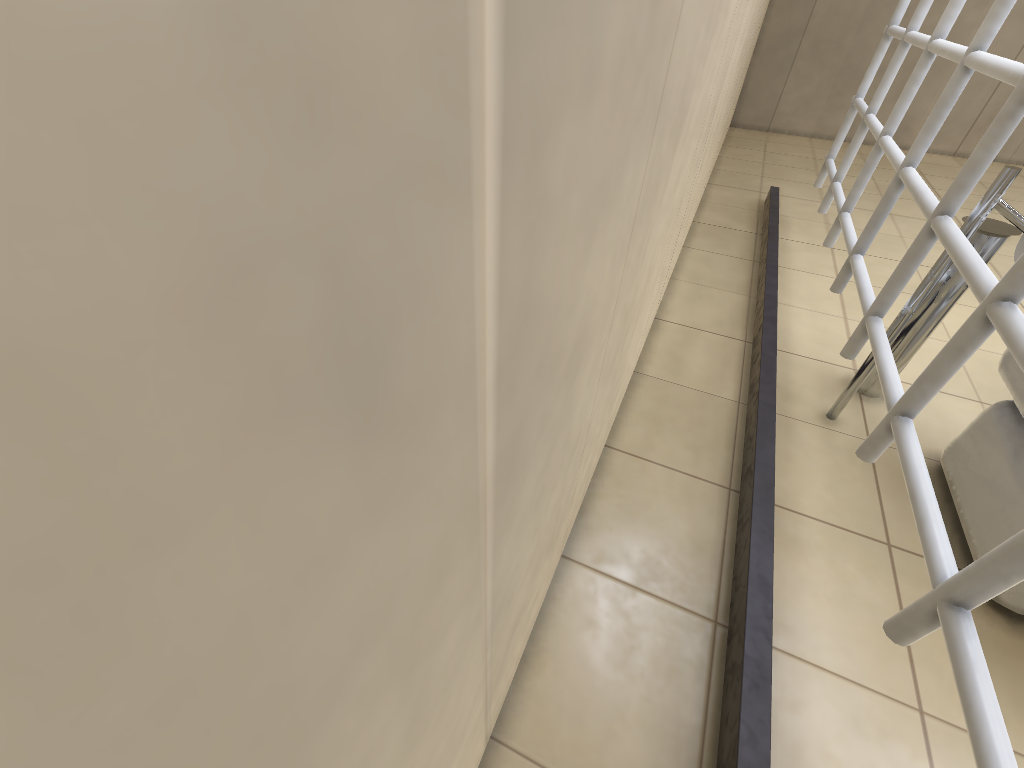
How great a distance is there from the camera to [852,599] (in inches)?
31.78

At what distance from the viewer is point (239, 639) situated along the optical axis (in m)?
0.091

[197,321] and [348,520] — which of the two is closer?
[197,321]

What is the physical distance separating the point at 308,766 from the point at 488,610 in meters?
0.207

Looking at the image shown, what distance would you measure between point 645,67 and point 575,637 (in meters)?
0.772

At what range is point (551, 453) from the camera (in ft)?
1.246

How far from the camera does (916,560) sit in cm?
86.8

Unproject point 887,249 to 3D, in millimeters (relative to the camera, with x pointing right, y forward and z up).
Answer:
(1609, 1931, 576)

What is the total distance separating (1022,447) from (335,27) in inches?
48.67

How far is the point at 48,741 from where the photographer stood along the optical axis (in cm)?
6.1

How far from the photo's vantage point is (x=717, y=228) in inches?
80.07

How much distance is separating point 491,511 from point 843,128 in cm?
223.8

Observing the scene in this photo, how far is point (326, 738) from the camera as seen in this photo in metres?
0.142

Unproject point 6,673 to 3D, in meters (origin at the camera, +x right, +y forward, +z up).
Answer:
(-0.061, 0.054, -0.035)

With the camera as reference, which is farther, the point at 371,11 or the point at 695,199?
the point at 695,199

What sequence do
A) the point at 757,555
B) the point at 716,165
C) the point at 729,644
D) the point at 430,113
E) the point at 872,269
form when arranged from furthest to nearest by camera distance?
the point at 716,165 → the point at 872,269 → the point at 757,555 → the point at 729,644 → the point at 430,113

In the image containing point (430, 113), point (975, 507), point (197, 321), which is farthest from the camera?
point (975, 507)

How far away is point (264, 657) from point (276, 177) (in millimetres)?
99

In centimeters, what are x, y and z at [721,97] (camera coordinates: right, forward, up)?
(53.3, 114.7, 72.9)

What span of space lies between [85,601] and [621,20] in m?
0.255

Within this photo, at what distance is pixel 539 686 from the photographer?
0.691 metres

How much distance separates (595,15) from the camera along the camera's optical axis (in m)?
0.167

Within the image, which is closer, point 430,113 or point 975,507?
point 430,113
